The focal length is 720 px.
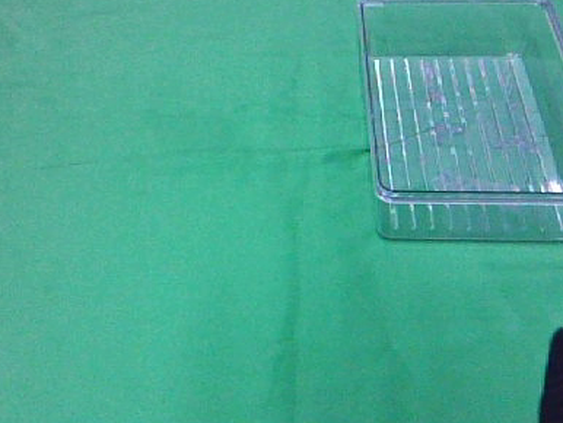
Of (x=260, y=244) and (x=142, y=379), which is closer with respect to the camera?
(x=142, y=379)

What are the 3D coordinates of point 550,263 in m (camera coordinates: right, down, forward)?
(0.158, 0.030, 0.433)

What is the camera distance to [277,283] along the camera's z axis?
0.42 m

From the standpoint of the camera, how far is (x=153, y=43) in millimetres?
558

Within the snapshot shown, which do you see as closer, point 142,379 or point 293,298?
point 142,379

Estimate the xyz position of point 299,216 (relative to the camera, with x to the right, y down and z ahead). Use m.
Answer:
(0.011, 0.003, 0.453)

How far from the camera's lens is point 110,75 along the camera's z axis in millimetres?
534

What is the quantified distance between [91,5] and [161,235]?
24.9 cm

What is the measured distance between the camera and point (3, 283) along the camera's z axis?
1.382 ft

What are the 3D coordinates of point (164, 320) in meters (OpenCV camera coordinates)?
(-0.067, 0.061, 0.407)

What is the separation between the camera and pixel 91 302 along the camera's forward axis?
414 mm

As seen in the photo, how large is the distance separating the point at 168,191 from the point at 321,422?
7.02 inches

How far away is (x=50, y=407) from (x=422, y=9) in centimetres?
36.4

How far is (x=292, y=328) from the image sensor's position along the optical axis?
404 mm

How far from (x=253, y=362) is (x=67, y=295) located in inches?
4.57

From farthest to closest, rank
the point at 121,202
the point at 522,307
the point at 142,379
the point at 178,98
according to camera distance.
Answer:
the point at 178,98
the point at 121,202
the point at 522,307
the point at 142,379

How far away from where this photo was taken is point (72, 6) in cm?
58.5

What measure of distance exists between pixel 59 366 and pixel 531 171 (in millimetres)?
316

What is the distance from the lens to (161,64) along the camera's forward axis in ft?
1.77

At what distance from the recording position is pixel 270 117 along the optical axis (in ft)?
1.67

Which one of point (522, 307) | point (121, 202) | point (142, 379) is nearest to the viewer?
point (142, 379)

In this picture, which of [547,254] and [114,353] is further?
[547,254]

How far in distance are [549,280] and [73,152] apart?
313mm
